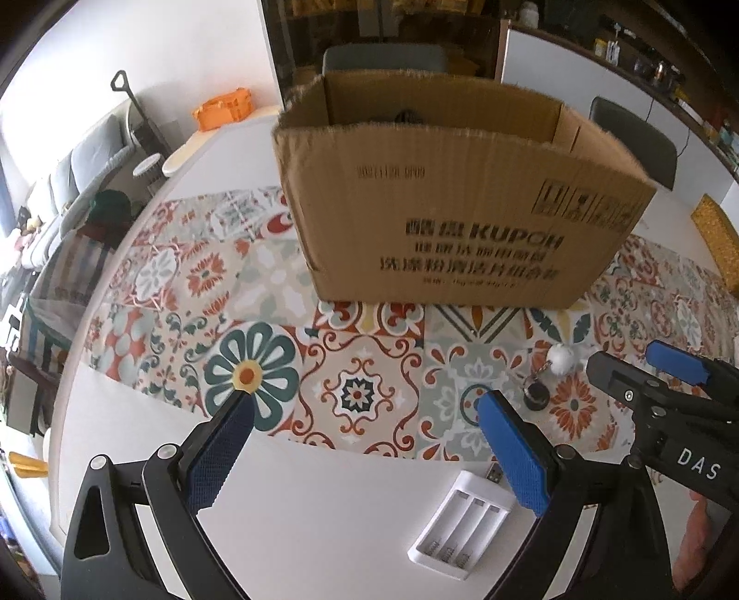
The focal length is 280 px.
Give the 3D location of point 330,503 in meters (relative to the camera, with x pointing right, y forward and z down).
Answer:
(-0.025, 0.164, 0.131)

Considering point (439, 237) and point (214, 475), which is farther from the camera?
point (439, 237)

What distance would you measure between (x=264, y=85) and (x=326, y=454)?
1.647m

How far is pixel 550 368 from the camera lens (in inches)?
7.82

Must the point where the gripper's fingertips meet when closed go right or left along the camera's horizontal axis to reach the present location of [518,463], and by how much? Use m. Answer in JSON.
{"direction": "right", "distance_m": 0.047}

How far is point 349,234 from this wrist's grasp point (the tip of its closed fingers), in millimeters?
89

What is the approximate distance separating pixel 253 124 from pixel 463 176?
0.568m

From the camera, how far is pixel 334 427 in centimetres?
19.1

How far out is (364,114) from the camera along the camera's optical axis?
0.210 m

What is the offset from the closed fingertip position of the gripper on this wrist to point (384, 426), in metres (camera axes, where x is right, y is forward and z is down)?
(0.013, 0.059, 0.045)

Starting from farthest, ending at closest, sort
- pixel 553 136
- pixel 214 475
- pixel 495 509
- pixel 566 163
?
pixel 553 136 > pixel 495 509 > pixel 566 163 > pixel 214 475

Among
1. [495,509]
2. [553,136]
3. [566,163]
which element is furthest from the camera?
[553,136]

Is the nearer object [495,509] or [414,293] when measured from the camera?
[495,509]

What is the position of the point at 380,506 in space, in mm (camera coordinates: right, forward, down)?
(10, 162, 131)

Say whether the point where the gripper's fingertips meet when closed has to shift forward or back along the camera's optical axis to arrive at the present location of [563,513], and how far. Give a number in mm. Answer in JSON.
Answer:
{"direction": "back", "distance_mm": 90}

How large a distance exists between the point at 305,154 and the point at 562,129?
0.803 ft

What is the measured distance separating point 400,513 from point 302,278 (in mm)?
213

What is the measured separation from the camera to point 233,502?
0.163 m

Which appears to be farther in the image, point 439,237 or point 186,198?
point 186,198

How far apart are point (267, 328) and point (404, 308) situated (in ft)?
0.386

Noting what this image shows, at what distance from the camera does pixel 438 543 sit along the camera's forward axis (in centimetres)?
13.7

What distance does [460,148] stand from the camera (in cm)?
10.7

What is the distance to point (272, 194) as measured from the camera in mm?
327

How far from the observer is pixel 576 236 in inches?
5.47

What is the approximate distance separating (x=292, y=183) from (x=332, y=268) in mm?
72

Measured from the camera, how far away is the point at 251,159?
0.386 metres

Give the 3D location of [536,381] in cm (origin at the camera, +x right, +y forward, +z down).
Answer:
(13.5, 19.2, 5.4)
